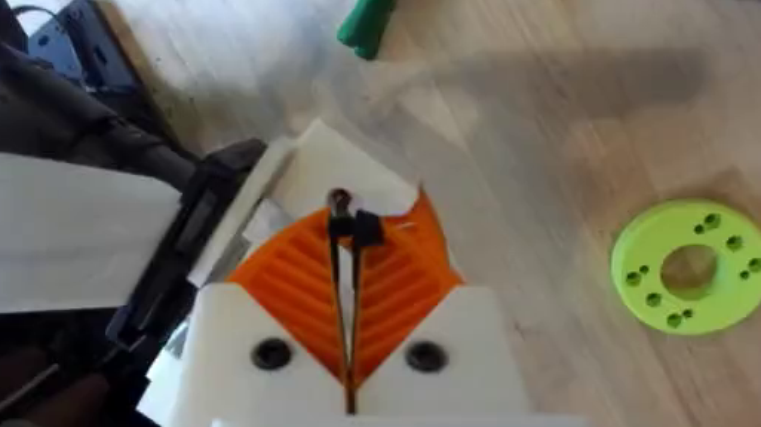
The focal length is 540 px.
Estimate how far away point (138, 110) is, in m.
0.421
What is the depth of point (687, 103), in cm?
34.6
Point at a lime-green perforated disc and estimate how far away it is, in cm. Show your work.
Position in the image: (681, 223)
Edge pixels: (692, 200), (692, 334)
Size in pixels = 334 - 200 = 134 px
Actual size ≈ 8.7 cm
Distance = focal length · actual size / size in pixels = 540 · 8.7 / 134 = 35.1 cm
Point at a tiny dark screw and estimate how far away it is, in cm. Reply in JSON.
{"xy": [273, 352], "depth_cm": 13.0}
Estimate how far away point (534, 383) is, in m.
0.404
